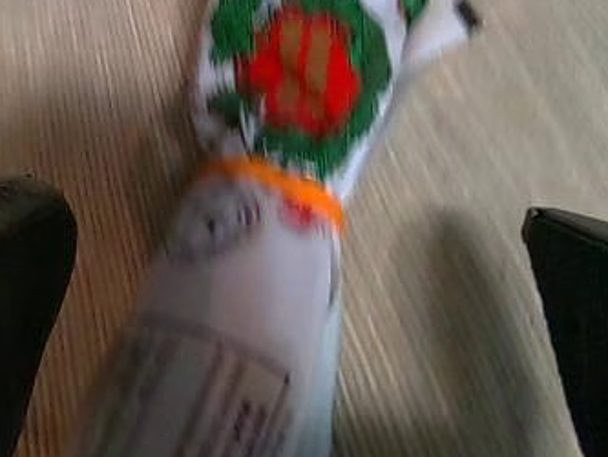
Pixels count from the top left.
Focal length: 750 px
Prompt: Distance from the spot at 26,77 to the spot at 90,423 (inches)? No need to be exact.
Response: around 3 inches

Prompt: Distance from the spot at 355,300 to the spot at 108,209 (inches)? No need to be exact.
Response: around 2 inches

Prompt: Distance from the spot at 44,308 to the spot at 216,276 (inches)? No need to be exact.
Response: around 1 inch

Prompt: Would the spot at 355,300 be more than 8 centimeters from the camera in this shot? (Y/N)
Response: Y

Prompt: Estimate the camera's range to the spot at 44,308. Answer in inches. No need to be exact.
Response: around 4 inches

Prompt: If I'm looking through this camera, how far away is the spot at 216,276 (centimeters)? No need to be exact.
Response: around 11 centimeters

